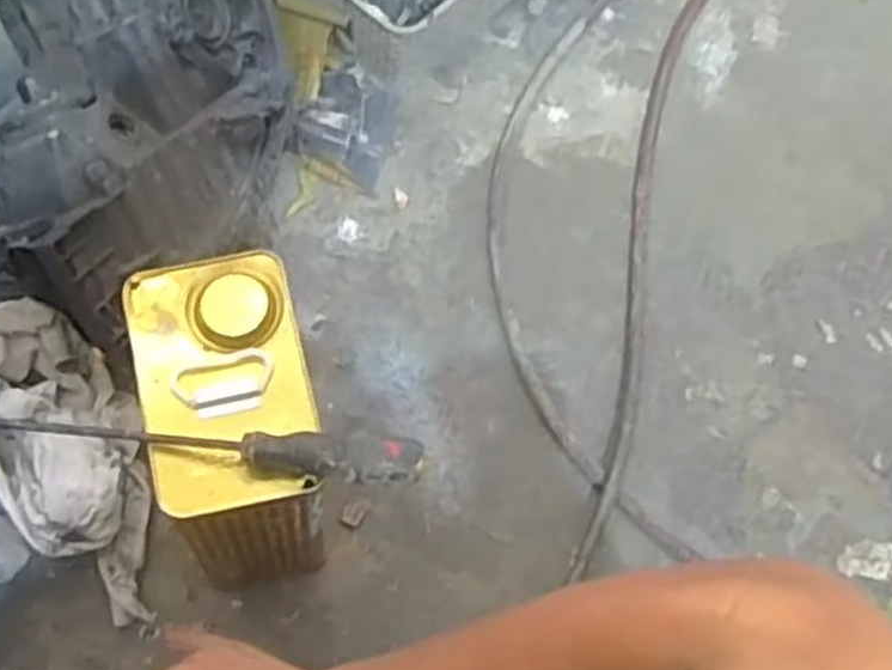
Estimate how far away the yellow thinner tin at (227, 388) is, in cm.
70.3
